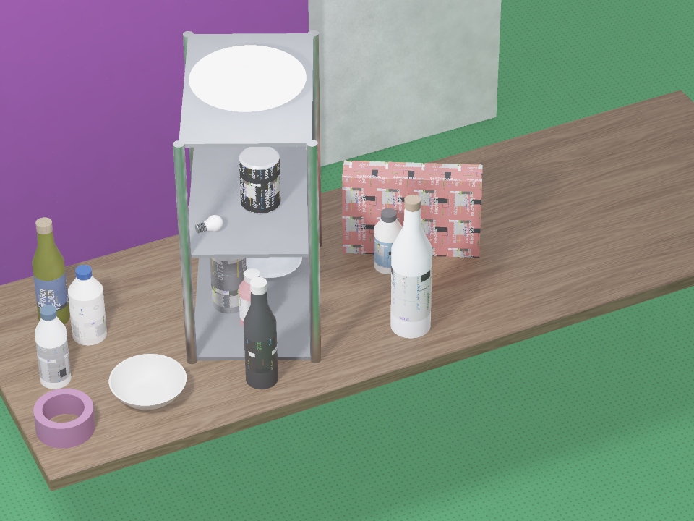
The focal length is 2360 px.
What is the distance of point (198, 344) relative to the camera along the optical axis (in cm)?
443.6

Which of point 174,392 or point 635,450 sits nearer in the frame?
point 174,392

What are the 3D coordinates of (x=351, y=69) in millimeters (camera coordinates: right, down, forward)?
(12, -473, 5830)

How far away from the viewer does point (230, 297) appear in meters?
4.482

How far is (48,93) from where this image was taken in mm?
5331

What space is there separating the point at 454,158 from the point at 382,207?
0.374 metres

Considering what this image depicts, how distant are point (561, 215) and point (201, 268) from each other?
73.7 centimetres

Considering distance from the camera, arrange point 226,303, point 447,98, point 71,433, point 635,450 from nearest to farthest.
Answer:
point 71,433 < point 226,303 < point 635,450 < point 447,98

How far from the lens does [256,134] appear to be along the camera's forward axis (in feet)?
13.515

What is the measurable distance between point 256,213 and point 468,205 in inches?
18.22

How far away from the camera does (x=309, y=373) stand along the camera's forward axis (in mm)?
4384

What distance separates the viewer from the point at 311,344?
172.35 inches

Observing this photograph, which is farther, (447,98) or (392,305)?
(447,98)

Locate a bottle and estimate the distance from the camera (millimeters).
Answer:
(50, 272), 4404 millimeters

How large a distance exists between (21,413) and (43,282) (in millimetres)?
267

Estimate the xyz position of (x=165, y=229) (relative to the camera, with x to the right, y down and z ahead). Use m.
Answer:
(-0.441, -0.076, 5.714)

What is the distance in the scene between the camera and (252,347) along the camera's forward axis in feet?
14.071

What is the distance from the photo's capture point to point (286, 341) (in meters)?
4.443
